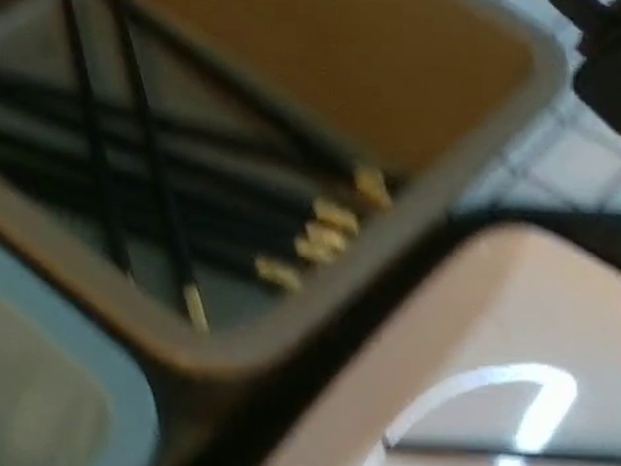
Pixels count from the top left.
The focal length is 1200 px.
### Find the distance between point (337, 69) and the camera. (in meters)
0.572 m.

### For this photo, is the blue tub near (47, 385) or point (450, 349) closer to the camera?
The blue tub near (47, 385).

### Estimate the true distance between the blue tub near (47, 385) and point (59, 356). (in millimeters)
15 mm.

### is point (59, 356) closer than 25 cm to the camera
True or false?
False.

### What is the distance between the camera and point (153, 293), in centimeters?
50.0 cm.

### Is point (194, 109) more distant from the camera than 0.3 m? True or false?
True.

